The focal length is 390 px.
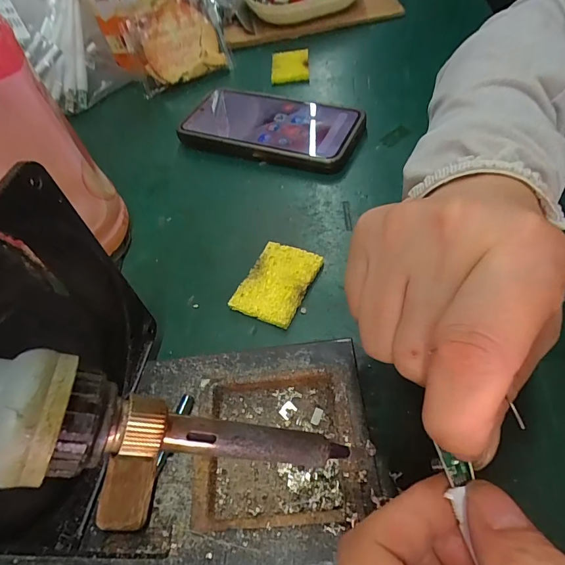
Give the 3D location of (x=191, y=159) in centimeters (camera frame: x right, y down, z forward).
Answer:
(-7.9, -10.8, 34.4)

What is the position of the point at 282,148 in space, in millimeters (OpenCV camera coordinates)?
(0, -107, 317)

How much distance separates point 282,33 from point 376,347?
1.455 ft

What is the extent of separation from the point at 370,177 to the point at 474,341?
228mm

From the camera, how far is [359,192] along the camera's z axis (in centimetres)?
29.6

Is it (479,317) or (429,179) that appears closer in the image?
(479,317)

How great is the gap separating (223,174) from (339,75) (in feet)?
0.57

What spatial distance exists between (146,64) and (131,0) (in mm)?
55

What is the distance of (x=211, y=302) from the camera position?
25.5cm

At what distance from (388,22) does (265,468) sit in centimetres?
50.0

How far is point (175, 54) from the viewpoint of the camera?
0.41 m

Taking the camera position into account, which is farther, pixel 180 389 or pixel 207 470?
pixel 180 389

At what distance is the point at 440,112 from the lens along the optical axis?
24.1 cm

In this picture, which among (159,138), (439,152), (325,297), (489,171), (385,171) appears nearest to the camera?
(489,171)

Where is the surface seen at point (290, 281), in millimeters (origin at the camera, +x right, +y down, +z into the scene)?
(5, -1, 248)

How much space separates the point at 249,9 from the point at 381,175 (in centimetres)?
31.9

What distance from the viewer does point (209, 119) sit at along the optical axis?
0.35 meters

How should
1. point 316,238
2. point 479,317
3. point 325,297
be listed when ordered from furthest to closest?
point 316,238, point 325,297, point 479,317

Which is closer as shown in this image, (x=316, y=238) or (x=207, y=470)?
(x=207, y=470)

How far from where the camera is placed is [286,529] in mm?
164

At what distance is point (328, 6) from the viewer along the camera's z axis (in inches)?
18.21

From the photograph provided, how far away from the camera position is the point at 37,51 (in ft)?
1.23

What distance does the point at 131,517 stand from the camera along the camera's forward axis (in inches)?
6.60
